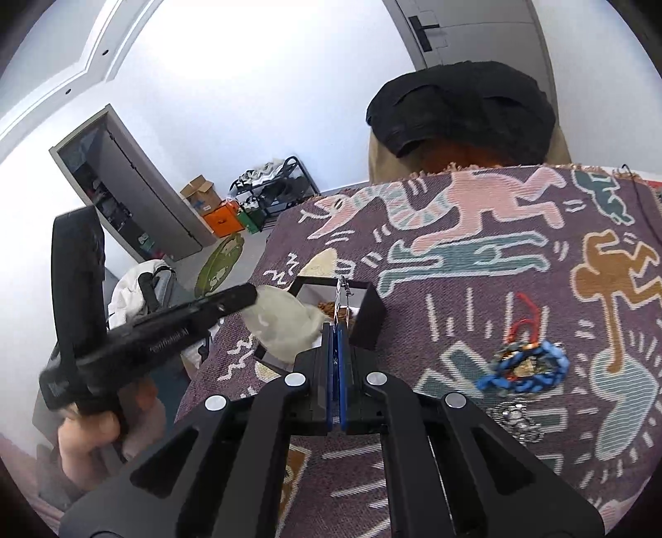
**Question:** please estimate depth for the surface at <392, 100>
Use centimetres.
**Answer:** The camera sees the surface at <392, 100> at a depth of 50.3 centimetres.

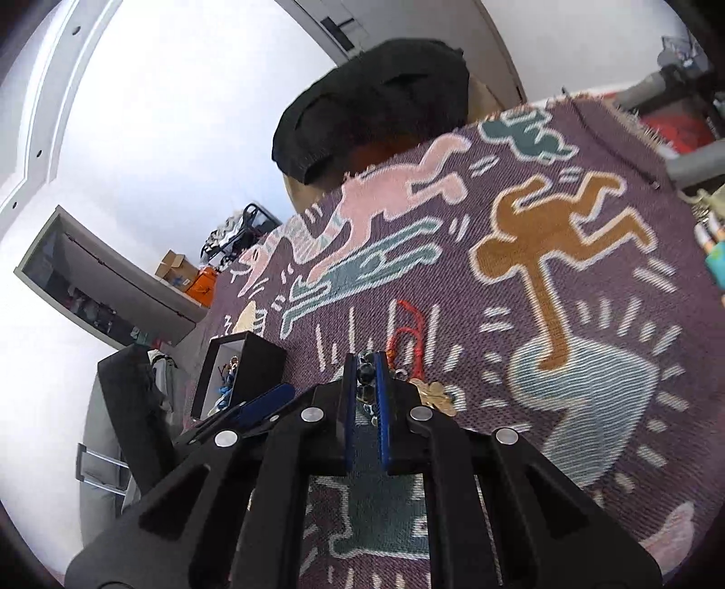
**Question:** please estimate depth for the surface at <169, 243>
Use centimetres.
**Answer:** The camera sees the surface at <169, 243> at a depth of 204.4 centimetres.

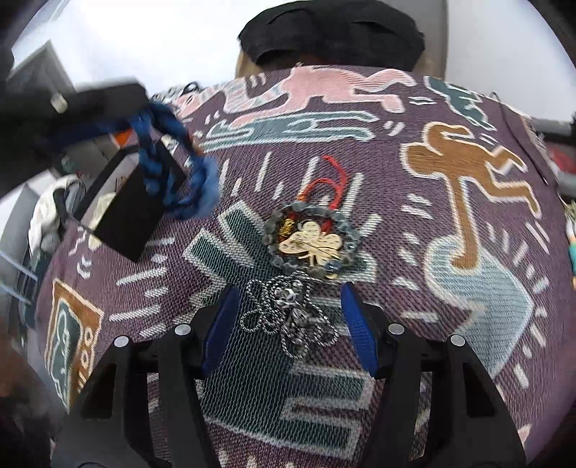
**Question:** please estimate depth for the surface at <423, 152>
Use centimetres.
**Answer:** The camera sees the surface at <423, 152> at a depth of 18.0 centimetres.

